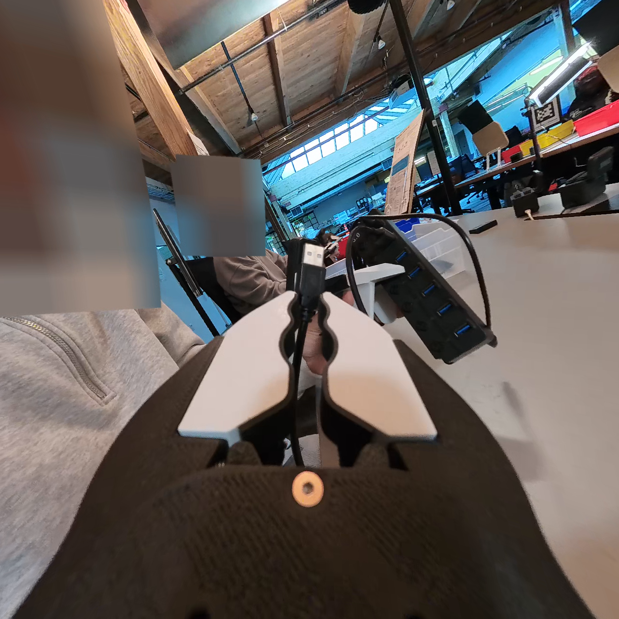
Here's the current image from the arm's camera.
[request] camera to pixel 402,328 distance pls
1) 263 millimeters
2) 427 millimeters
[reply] 2
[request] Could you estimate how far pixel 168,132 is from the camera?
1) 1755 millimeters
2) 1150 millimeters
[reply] 1
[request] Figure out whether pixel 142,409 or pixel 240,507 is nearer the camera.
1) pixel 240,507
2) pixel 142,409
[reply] 1
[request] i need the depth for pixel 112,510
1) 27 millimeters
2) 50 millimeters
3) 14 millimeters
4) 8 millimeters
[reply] 2
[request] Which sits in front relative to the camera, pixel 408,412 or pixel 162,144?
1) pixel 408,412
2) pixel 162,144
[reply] 1
